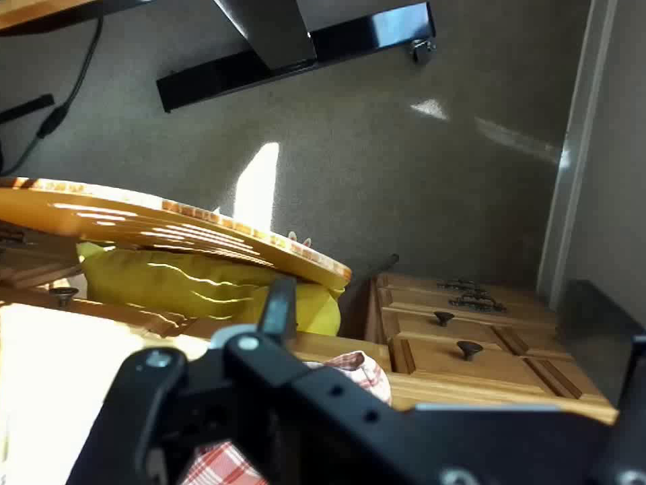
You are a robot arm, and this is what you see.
**Need the closer of the yellow cushion at x=167, y=283 and the point at x=459, y=79 to the camera. Answer in a sentence.**
Of the yellow cushion at x=167, y=283 and the point at x=459, y=79, the camera is closer to the yellow cushion at x=167, y=283.

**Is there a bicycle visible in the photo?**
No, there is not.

**As seen in the photo, which lies farther from the camera: the point at x=393, y=162 or the point at x=622, y=240? Answer in a sentence.**
When the point at x=393, y=162 and the point at x=622, y=240 are compared by camera distance, the farther is the point at x=393, y=162.

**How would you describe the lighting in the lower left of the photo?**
The lower left is overexposed by very bright light.

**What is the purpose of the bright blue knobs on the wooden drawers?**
The knobs on the wooden drawers are dark rather than bright blue, and they serve as handles for pulling the drawers open.

**How do the point at x=455, y=391 and the point at x=112, y=127 compare, which is closer to the camera? Answer in a sentence.**
The point at x=455, y=391 and the point at x=112, y=127 differ in depth, and the closer of them is the point at x=455, y=391.

